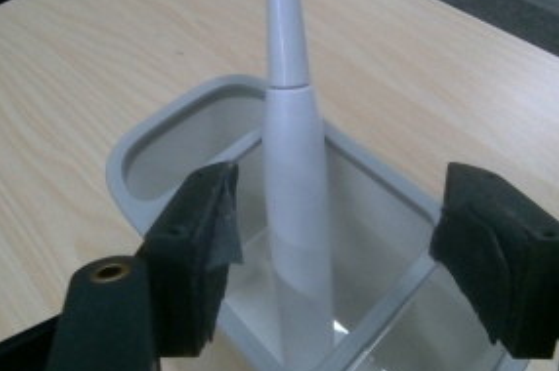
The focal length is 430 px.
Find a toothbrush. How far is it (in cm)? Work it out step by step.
Location: (296, 174)
Endpoints: (264, 151), (322, 147)
Size in pixels = √((322 - 264)² + (151 - 147)²) = 58 px
True size ≈ 2.1 cm
Distance from the camera = focal length · true size / size in pixels = 430 · 2.1 / 58 = 15.6 cm
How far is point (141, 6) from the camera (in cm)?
38.9
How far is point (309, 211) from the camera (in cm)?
15.6
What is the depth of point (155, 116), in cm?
16.9
